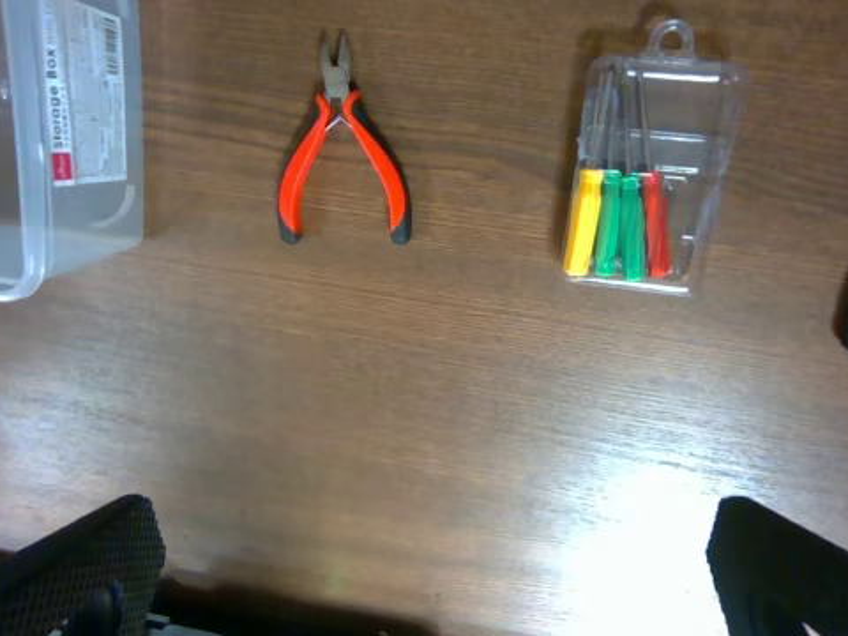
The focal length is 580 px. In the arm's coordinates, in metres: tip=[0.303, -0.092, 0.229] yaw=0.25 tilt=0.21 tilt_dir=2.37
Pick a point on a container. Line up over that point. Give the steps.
Container: at (659, 122)
Spot straight below the gripper: (481, 273)
Offset right in the image ≈ 0.088 m
Offset up in the image ≈ 0.082 m
Image right, in the arm's axes = (cos(yaw), sin(yaw)) = (cos(0.25), sin(0.25)) = (0.969, 0.247)
Image up, in the arm's axes = (-sin(yaw), cos(yaw)) = (-0.247, 0.969)
Move = offset right × image right + offset up × image up = 0.088 × (0.969, 0.247) + 0.082 × (-0.247, 0.969) = (0.065, 0.101) m
Target = tip + move = (0.303, -0.092) + (0.065, 0.101) = (0.368, 0.009) m
Length of the move = √(0.065² + 0.101²) = 0.120 m
Lined up already (within 0.02 m)? 0.120 ≥ 0.02, so no
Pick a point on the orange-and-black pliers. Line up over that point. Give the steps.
Orange-and-black pliers: at (338, 105)
Spot straight below the gripper: (481, 273)
Offset right in the image ≈ -0.078 m
Offset up in the image ≈ 0.090 m
Image right, in the arm's axes = (cos(yaw), sin(yaw)) = (cos(0.25), sin(0.25)) = (0.969, 0.247)
Image up, in the arm's axes = (-sin(yaw), cos(yaw)) = (-0.247, 0.969)
Move = offset right × image right + offset up × image up = -0.078 × (0.969, 0.247) + 0.090 × (-0.247, 0.969) = (-0.098, 0.068) m
Target = tip + move = (0.303, -0.092) + (-0.098, 0.068) = (0.205, -0.024) m
Length of the move = √((-0.098)² + 0.068²) = 0.119 m
Lined up already (within 0.02 m)? 0.119 ≥ 0.02, so no
